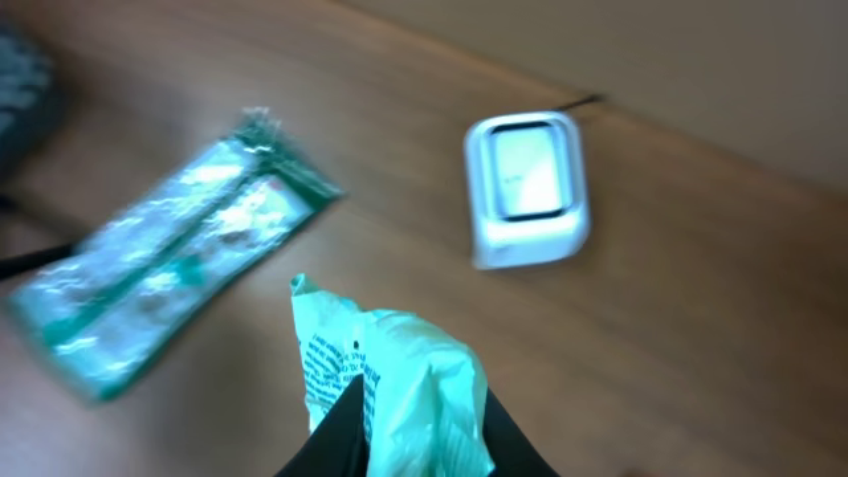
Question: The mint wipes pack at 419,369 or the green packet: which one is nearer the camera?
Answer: The mint wipes pack

